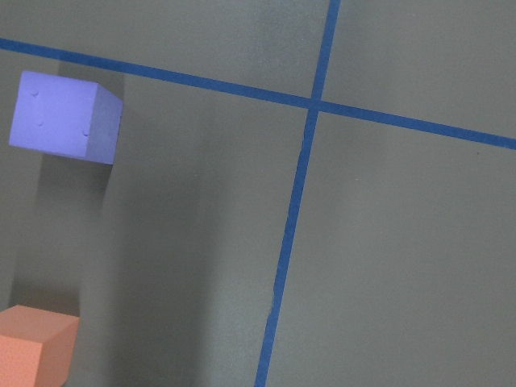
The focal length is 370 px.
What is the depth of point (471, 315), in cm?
36.2
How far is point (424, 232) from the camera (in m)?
0.362
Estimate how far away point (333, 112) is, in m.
0.361
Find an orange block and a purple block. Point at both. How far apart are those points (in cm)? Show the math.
Orange block: pixel (36, 336), depth ≈ 29.9 cm
Purple block: pixel (67, 117), depth ≈ 29.4 cm
Offset in the image plane ≈ 17.8 cm
Depth offset = 29.9 - 29.4 = 0.5 cm
Total distance = √(offset in the image plane² + depth offset²) = √(17.8² + 0.5²) = 17.8 cm
